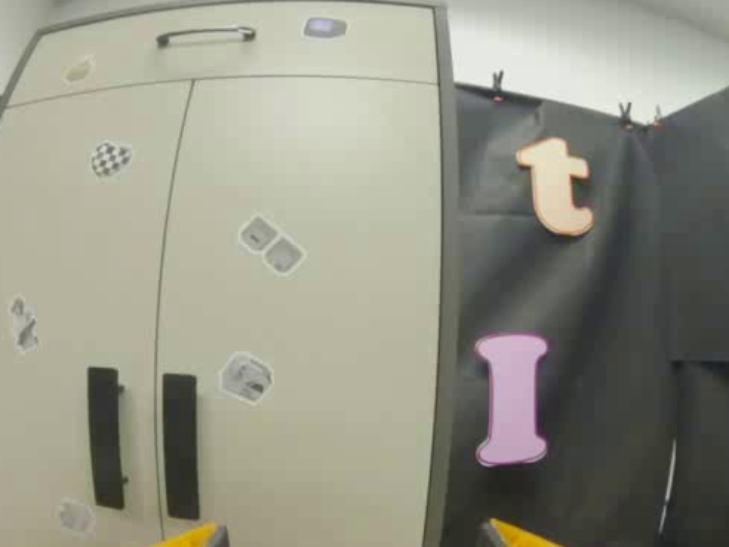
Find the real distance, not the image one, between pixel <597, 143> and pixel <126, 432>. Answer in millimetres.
1260 millimetres

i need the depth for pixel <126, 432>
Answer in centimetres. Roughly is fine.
38 centimetres

